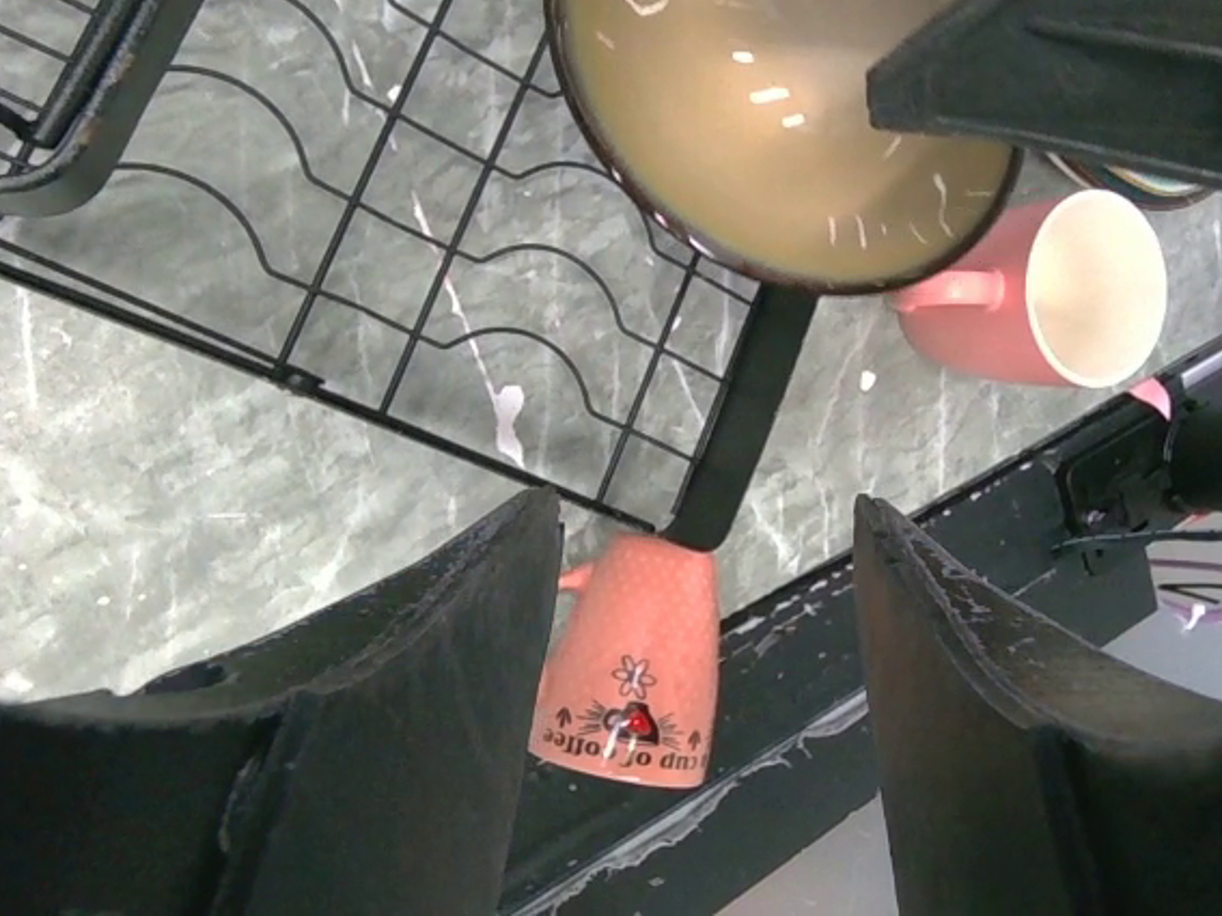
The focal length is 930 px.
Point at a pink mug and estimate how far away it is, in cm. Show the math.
Location: (996, 307)
Edges: (908, 336), (1165, 271)
Span in pixels = sqrt((1165 - 908)^2 + (336 - 271)^2) = 265 px
True span ≈ 11.6 cm
Distance from the camera = focal length * true span / span in pixels = 930 * 11.6 / 265 = 40.7 cm
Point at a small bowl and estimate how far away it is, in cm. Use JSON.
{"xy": [716, 42], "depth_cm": 22.0}
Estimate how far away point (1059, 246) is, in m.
0.41
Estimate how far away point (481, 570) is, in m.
0.10
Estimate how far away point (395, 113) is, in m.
0.35
